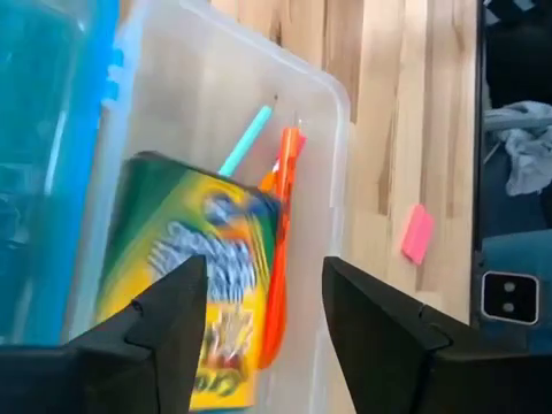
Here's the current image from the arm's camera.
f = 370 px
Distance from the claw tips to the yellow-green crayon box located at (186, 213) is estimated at 2 inches.
